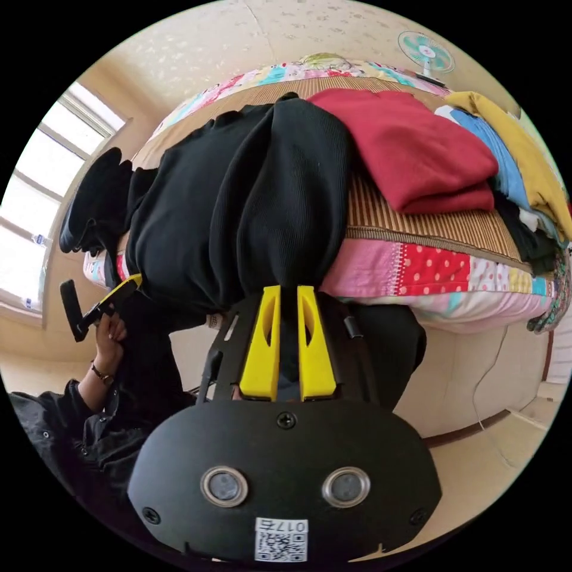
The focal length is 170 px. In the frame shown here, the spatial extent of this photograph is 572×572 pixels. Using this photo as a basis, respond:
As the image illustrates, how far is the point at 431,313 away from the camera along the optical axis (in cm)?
20.0

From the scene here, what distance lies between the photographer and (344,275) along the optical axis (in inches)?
8.18

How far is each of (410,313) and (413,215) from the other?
0.445ft

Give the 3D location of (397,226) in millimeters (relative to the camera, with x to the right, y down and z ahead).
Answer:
(145, -87, 183)

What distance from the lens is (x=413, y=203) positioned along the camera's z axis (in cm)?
15.4

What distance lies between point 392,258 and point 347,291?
0.075 m

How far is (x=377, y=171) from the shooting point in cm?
16.1

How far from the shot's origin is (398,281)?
19.3 cm

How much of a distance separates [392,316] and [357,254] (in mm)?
95

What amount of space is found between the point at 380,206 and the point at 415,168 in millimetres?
73

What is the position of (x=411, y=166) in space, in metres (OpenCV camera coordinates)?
(0.150, -0.152, 0.134)

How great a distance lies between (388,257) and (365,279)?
0.042m

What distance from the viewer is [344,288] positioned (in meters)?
0.213

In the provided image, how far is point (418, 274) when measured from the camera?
18.2 centimetres

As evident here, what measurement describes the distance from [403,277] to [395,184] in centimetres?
11.7

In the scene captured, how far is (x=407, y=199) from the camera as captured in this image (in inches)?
5.76

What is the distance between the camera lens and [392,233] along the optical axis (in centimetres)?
18.4

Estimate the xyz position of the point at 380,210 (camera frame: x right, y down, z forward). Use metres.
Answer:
(0.127, -0.113, 0.193)
